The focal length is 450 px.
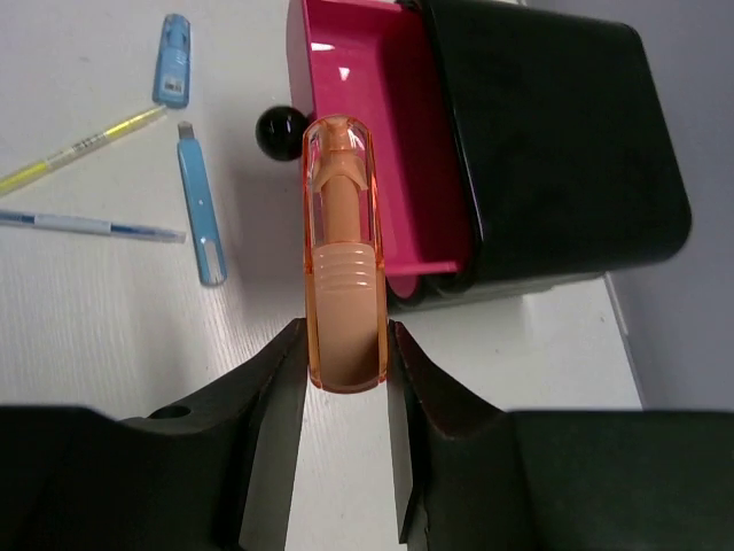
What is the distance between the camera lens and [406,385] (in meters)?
0.093

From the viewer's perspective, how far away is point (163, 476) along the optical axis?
46mm

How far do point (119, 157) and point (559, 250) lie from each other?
0.333 meters

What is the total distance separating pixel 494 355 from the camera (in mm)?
451

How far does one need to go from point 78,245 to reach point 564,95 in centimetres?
35.7

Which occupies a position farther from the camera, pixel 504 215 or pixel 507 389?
pixel 507 389

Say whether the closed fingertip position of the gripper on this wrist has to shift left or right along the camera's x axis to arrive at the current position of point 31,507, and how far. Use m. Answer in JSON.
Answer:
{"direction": "left", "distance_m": 0.016}

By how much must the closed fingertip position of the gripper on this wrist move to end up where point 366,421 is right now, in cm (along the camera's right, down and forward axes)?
(0.5, 10.3, 23.7)

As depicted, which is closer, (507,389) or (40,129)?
(40,129)

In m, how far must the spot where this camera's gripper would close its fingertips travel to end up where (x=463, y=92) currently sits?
0.178

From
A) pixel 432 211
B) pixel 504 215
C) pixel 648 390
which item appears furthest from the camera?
pixel 648 390

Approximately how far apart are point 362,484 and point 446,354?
140mm

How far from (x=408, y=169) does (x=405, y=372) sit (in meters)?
0.213

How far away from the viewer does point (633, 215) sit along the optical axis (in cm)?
29.3

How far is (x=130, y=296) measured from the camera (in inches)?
13.25

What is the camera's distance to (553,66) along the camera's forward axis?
0.954 feet

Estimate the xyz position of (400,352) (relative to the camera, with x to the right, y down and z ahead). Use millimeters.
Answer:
(8, 18, 114)

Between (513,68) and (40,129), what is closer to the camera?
(513,68)

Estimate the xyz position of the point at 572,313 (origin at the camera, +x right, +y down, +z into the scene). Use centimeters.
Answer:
(23.1, 3.5, 50.2)

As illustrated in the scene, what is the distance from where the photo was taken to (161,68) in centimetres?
36.9

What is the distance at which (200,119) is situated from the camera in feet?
1.261

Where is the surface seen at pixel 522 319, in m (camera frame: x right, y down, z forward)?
(0.164, 0.039, 0.473)

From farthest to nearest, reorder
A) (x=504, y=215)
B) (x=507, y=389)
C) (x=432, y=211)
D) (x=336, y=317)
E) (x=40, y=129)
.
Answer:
(x=507, y=389)
(x=40, y=129)
(x=432, y=211)
(x=504, y=215)
(x=336, y=317)

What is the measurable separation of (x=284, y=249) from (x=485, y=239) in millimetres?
198

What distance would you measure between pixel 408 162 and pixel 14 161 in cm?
28.8

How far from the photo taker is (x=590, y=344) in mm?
502

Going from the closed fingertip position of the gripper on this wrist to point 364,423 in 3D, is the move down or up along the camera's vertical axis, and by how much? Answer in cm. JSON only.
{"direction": "down", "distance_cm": 10.4}
